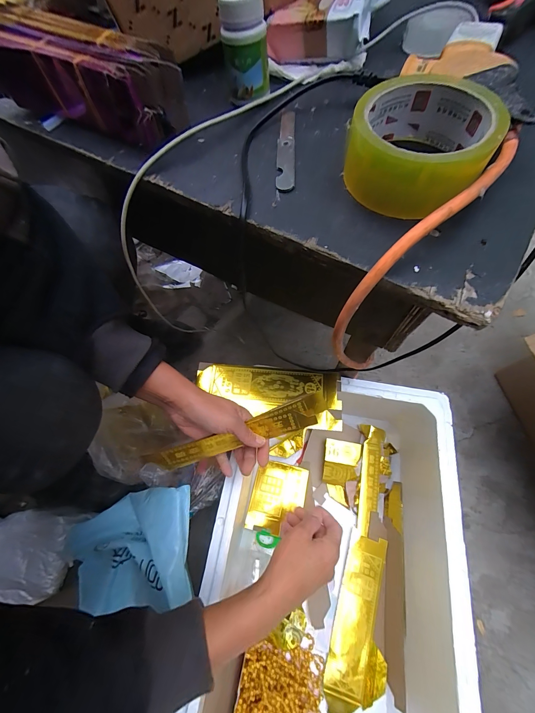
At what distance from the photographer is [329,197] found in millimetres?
207

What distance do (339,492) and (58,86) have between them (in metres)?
0.668

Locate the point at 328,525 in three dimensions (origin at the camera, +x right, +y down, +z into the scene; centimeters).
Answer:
(8.1, 22.6, 37.4)

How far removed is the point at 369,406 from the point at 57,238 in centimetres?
56.2

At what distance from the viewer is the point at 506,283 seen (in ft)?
0.551

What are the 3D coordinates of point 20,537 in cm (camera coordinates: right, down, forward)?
(-46.2, 33.8, 52.4)

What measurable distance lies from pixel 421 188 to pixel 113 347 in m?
0.311

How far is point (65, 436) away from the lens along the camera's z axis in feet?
0.850

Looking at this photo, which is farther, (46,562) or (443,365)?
(443,365)

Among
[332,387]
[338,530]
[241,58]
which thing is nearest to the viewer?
[241,58]

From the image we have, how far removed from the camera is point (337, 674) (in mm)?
429

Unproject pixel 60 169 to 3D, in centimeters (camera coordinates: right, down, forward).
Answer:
(-25.9, -23.4, 35.1)

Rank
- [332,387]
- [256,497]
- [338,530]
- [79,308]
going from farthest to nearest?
[256,497] > [332,387] > [338,530] > [79,308]

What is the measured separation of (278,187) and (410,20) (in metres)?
0.258

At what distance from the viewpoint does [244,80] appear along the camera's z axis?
25.1cm

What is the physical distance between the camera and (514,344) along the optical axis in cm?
71.8

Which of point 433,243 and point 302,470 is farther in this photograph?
point 302,470

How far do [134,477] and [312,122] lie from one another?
55.7cm

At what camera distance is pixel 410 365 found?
0.693m

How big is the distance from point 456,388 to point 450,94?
639 mm

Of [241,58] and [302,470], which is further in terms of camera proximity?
[302,470]

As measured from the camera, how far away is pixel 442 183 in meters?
0.170

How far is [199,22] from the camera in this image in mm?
271
